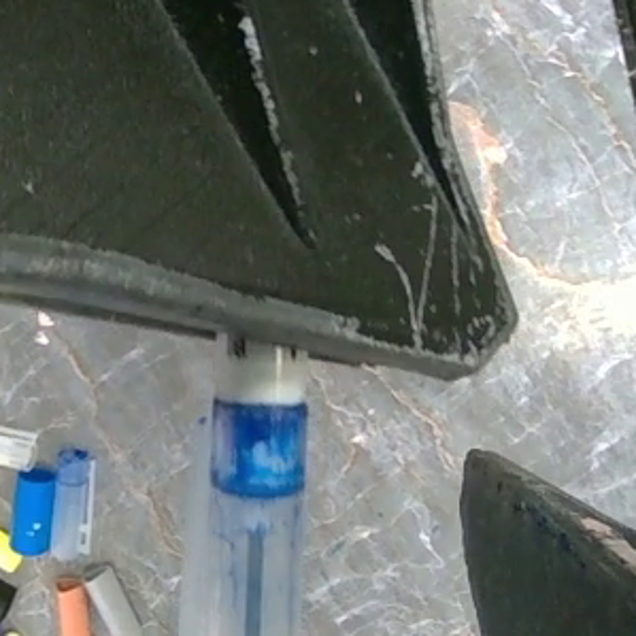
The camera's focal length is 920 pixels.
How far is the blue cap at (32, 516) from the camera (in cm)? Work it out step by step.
True span ≈ 3.3 cm
Edges: (29, 554), (36, 467)
Span in the image = √((36 - 29)² + (554 - 467)²) = 87 px
Distance = focal length · true span / span in the image = 920 · 3.3 / 87 = 34.9 cm
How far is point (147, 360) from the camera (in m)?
0.33
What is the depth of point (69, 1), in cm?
8.0
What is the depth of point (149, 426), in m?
0.34
